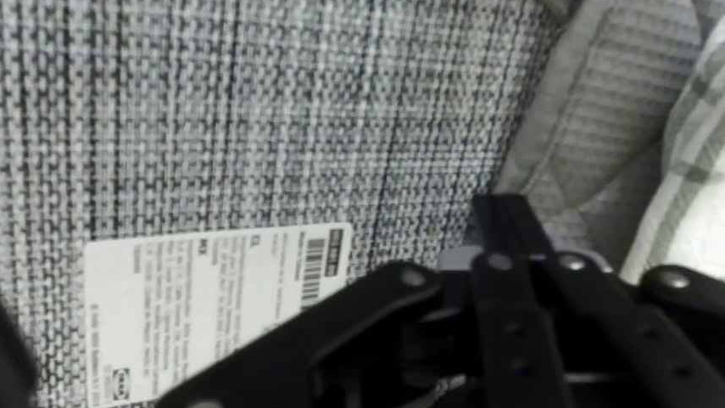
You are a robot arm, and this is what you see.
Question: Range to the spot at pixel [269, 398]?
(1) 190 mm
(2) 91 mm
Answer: (2)

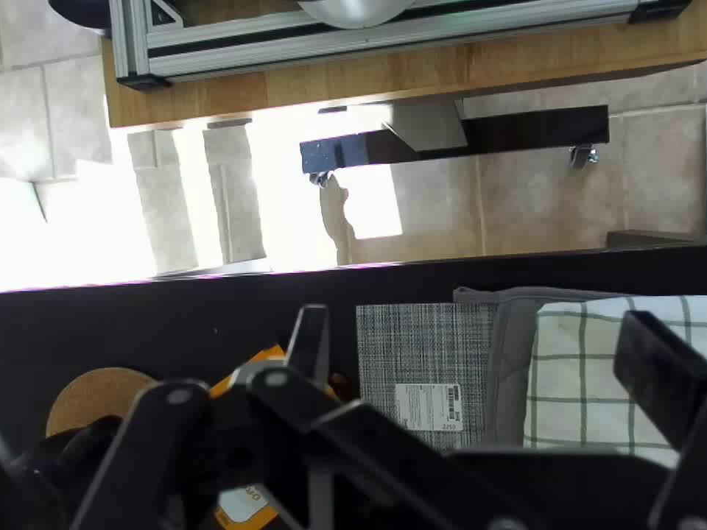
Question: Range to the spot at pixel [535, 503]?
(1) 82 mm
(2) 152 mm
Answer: (1)

